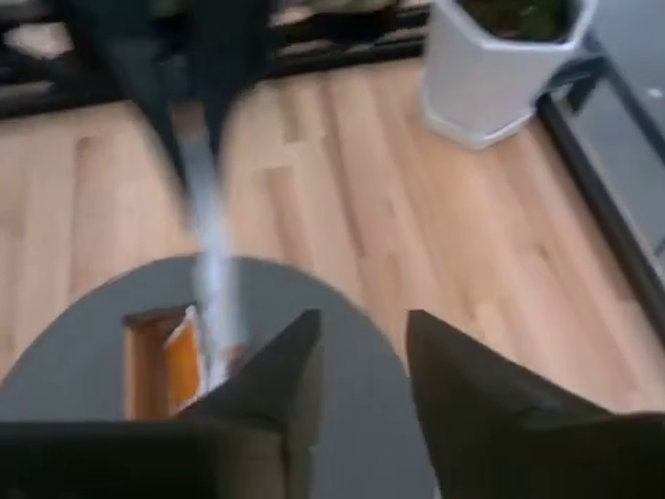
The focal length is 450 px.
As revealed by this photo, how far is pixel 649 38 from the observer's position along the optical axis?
1.851 m

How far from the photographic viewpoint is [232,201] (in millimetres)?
466

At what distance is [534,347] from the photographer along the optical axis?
403 mm

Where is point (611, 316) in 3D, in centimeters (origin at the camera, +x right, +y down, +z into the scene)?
(26.0, 6.3, 41.7)

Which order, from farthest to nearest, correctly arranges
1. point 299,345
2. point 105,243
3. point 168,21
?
point 105,243 → point 168,21 → point 299,345

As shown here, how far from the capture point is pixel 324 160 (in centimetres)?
49.2

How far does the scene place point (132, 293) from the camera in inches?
16.37

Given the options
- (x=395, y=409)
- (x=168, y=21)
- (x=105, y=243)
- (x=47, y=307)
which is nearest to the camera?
(x=168, y=21)

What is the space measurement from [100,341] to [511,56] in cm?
43.7

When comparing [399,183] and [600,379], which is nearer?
[600,379]

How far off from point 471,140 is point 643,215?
1.294 meters

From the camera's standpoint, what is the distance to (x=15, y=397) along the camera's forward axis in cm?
37.3

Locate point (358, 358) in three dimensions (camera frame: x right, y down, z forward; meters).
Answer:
(0.022, 0.095, 0.393)

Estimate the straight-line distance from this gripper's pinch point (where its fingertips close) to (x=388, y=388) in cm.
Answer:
29.2

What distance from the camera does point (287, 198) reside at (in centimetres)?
46.8

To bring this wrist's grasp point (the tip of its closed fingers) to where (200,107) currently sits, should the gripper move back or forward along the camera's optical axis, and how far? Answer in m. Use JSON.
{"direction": "forward", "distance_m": 0.031}

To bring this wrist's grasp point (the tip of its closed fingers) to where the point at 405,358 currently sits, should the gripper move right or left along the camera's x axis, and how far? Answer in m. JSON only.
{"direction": "right", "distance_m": 0.055}

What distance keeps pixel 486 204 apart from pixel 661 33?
2.026 metres

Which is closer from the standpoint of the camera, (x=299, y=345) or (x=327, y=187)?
(x=299, y=345)

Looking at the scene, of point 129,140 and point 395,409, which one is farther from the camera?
point 129,140

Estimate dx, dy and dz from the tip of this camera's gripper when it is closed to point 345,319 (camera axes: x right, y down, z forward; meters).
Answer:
(0.003, 0.044, 0.299)

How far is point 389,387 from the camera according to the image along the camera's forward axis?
0.381m

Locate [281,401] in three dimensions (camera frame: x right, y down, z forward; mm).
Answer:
(-7, 21, 62)

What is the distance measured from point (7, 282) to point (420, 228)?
40.5 centimetres

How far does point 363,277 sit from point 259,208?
13.0 centimetres

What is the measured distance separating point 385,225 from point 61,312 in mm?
319

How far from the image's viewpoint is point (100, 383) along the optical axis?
0.380m
